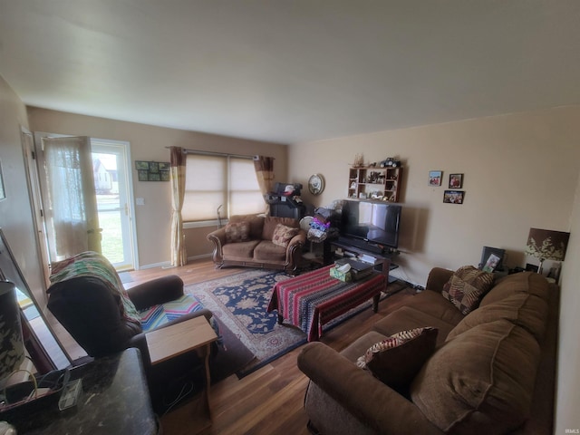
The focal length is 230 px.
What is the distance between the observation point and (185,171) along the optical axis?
3.96 meters

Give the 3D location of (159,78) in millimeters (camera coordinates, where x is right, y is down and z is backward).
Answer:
(-1053, -1126, -1857)

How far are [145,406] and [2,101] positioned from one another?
2.57 m

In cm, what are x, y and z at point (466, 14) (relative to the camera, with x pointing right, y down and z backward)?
(81, -93, -105)

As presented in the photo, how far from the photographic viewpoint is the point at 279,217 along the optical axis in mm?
4418

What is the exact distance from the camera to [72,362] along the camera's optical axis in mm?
1531

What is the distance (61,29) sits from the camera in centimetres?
124

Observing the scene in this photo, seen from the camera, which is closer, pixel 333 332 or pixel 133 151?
pixel 333 332

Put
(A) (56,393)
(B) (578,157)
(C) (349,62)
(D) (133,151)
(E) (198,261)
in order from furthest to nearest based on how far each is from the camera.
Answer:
(E) (198,261)
(D) (133,151)
(B) (578,157)
(C) (349,62)
(A) (56,393)

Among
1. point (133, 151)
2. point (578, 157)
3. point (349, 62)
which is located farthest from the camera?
point (133, 151)

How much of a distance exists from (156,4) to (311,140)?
380 cm

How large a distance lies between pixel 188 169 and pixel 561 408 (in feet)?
14.9

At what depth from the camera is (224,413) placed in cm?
151

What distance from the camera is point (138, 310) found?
2.01 m

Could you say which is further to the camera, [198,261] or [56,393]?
[198,261]

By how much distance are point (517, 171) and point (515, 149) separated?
0.25 meters

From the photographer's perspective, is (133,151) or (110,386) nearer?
(110,386)

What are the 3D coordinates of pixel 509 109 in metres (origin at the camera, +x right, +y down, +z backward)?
(2.23, -1.10, -2.32)

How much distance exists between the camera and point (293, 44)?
1347mm

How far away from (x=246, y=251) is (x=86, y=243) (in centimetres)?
210

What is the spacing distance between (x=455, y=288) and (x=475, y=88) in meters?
1.73

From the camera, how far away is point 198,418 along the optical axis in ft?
4.87

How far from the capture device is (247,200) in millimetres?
4918
